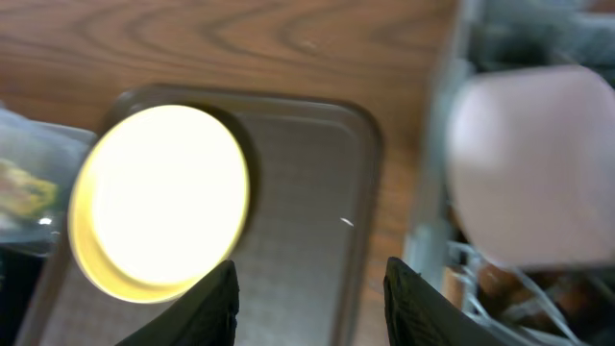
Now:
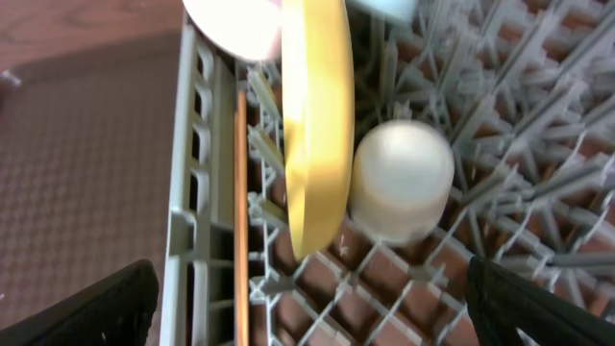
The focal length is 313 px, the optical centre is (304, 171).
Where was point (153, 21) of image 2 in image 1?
[319, 74]
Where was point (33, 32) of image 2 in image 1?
[165, 37]
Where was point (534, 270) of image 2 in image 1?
out of view
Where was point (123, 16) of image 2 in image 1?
[279, 52]
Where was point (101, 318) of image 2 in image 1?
on the gripper
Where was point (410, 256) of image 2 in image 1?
out of view
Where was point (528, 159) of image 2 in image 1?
out of view
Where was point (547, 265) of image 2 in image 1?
out of view
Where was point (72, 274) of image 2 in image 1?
out of view
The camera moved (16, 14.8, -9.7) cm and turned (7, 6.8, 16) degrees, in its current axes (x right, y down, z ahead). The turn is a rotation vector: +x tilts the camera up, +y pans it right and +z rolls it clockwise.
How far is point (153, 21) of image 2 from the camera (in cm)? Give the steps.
Match in image 1: (319, 74)
Lens distortion: small
Without the rotation = (319, 74) rotated by (-7, -6.8, -16) degrees = (261, 118)
Parallax in x = 261 - 153 = 108 px
Pixels from centre = 261 - 304 = -43 px
Depth = (focal length · move right - pixels from centre · move ahead) / parallax = (313 · 16 - (-43) · (-9.7)) / 108 = (5008 - 417.1) / 108 = 4590.9 / 108 = 42.5 cm
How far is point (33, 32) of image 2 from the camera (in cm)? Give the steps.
Match in image 1: (165, 37)
Lens distortion: small
Without the rotation = (165, 37) rotated by (-7, -6.8, -16) degrees = (96, 122)
Parallax in y = 122 - 32 = 90 px
Pixels from centre = 122 - 171 = -49 px
Depth = (focal length · move down - pixels from centre · move ahead) / parallax = (313 · 14.8 - (-49) · (-9.7)) / 90 = (4632.4 - 475.3) / 90 = 4157.1 / 90 = 46.2 cm
